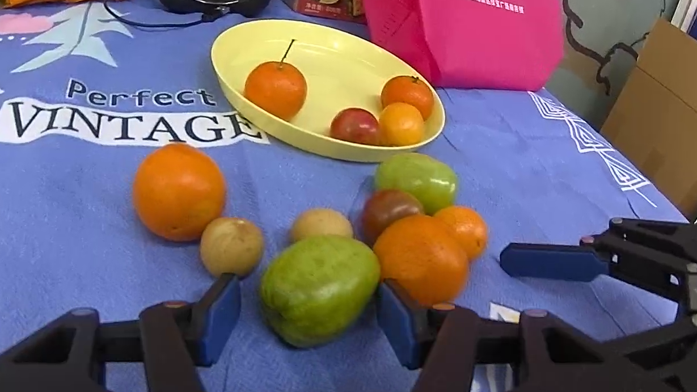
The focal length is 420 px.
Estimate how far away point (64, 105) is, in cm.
22.6
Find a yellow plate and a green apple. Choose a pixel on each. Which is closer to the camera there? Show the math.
Yellow plate: at (346, 71), depth ~ 35.7 cm
Green apple: at (318, 286), depth ~ 13.1 cm
Depths: 13.1 < 35.7
Closer: green apple
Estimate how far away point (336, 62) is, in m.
0.368
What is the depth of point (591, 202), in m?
0.290
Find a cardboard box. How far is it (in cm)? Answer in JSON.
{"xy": [661, 117], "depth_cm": 78.0}
